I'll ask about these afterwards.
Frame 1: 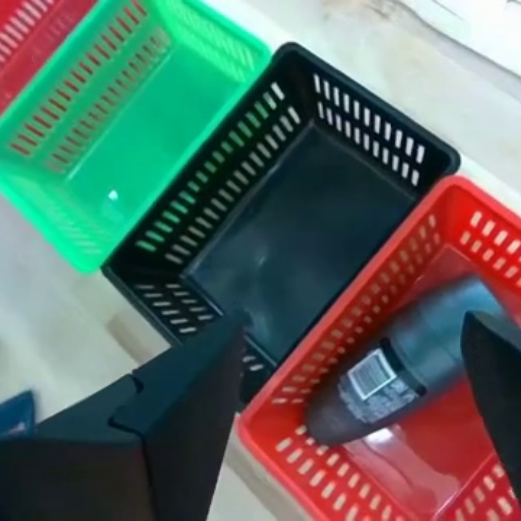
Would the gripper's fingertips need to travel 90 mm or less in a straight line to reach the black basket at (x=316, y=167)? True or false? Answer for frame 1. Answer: False
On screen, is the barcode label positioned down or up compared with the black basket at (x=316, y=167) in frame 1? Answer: down
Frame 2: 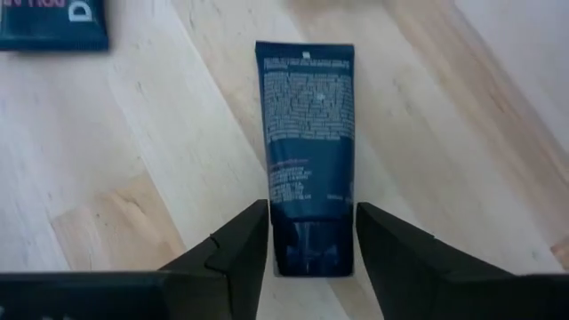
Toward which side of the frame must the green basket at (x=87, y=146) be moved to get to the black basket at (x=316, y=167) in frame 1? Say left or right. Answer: right
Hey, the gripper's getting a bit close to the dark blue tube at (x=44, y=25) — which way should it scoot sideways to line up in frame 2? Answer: left
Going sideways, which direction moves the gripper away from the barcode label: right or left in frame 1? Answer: left
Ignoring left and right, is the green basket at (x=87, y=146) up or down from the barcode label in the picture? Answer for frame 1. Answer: up
